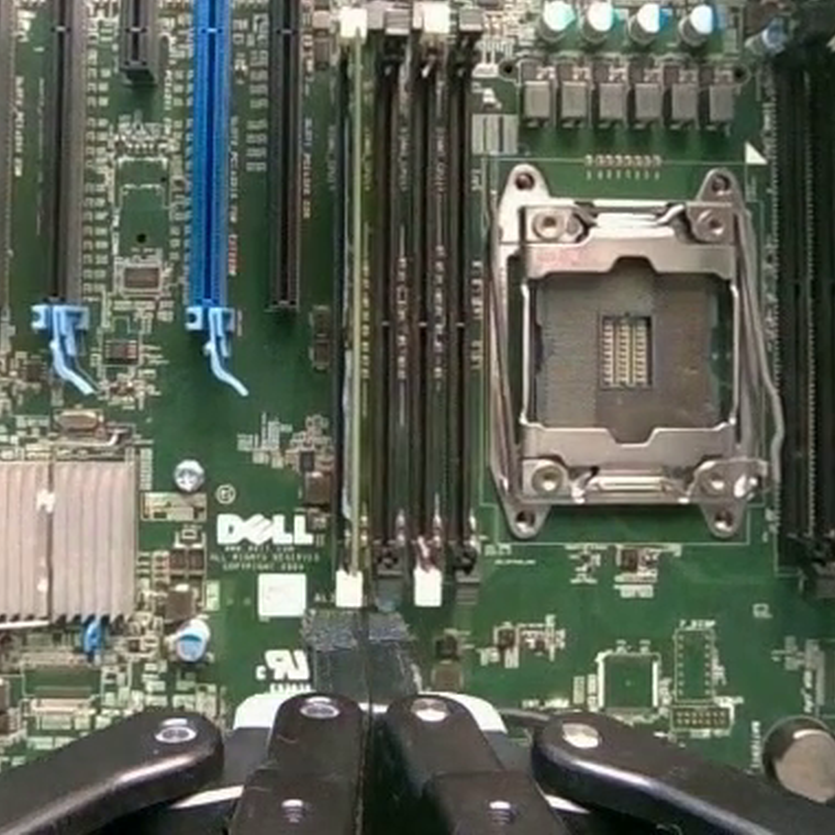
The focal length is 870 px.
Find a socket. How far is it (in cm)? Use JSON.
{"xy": [622, 341], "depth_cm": 24.0}
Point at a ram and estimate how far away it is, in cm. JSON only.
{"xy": [350, 310], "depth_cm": 22.8}
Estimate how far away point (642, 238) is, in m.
0.236
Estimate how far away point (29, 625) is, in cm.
23.0
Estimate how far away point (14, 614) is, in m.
0.229
